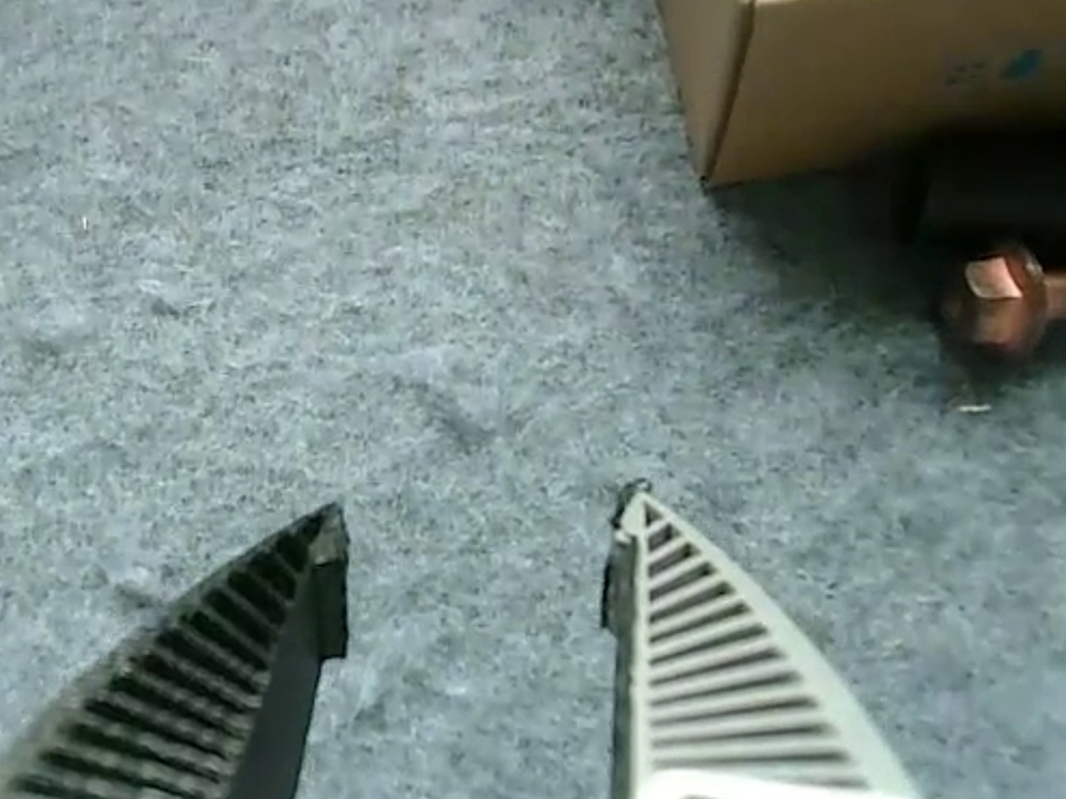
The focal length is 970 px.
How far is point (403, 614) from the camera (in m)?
0.165
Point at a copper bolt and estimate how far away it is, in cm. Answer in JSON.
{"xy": [1000, 302], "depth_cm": 15.2}
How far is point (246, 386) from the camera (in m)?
0.184
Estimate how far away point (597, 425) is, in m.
0.170
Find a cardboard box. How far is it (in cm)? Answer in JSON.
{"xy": [823, 69], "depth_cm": 15.0}
